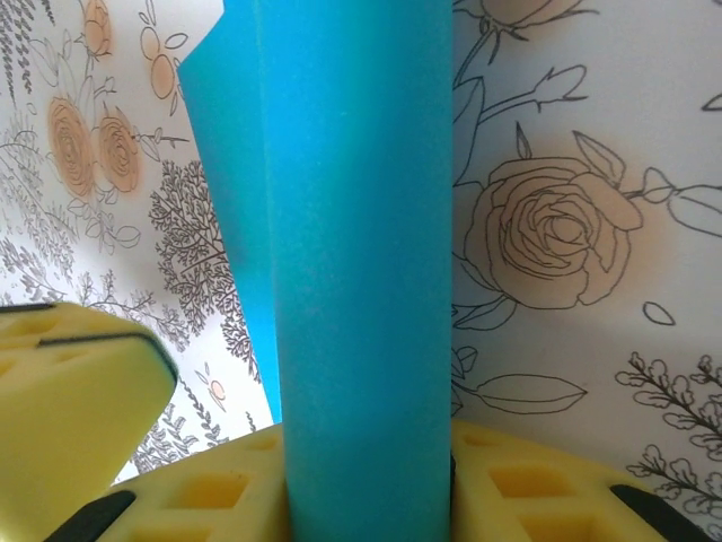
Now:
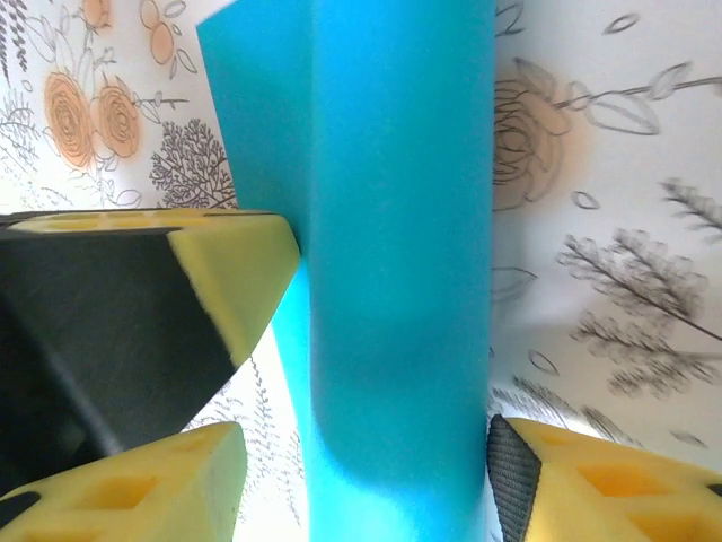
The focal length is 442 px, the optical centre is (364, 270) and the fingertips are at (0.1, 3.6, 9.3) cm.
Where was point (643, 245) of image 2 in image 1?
out of view
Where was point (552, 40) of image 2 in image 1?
[624, 114]
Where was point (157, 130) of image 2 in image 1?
[156, 168]
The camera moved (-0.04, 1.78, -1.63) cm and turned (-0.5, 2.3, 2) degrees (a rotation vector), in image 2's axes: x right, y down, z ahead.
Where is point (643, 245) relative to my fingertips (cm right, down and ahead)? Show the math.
Same point in image 1: out of view, so can't triangulate
Depth ~ 8.1 cm
Right of the camera = (x - centre x) * depth / focal length = (643 - 364) * 8.1 / 442 = 5.1 cm
Down from the camera = (y - centre y) * depth / focal length = (245 - 270) * 8.1 / 442 = -0.5 cm
From the fingertips = (right, down, depth) - fingertips = (5.1, -0.5, 8.1) - (0.1, 3.6, 9.3) = (5.0, -4.1, -1.2) cm
Between the fingers? no
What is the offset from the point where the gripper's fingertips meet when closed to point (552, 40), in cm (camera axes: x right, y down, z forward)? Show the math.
Same point in image 1: (624, 114)
Lens distortion: small
With the camera's turn undone = (624, 114) rotated by (0.5, -2.3, -2) degrees = (596, 105)
Shift in y = 105 - 40 = 65 px
Pixels from centre = 105 - 270 = -165 px
Depth = (focal length * move down - pixels from centre * move ahead) / shift = (442 * 1.78 - (-165) * (-1.63)) / 65 = (786.76 - 268.95) / 65 = 517.81 / 65 = 8.0 cm
Right of the camera = (x - centre x) * depth / focal length = (552 - 364) * 8.0 / 442 = 3.4 cm
Down from the camera = (y - centre y) * depth / focal length = (40 - 270) * 8.0 / 442 = -4.2 cm
From the fingertips = (right, down, depth) - fingertips = (3.4, -4.2, 8.0) - (0.1, 3.6, 9.3) = (3.3, -7.8, -1.3) cm
Between the fingers? no
